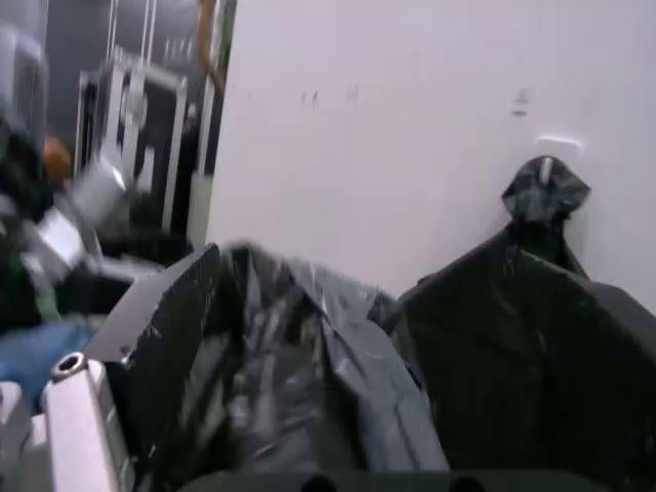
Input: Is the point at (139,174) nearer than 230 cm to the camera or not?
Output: Yes.
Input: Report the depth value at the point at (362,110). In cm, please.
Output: 59.4 cm.
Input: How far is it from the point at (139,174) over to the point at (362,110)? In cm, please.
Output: 97.0 cm.
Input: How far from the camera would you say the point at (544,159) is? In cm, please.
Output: 38.2 cm.
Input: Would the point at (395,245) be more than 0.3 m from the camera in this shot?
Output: Yes.
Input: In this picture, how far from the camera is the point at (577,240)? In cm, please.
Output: 38.1 cm.
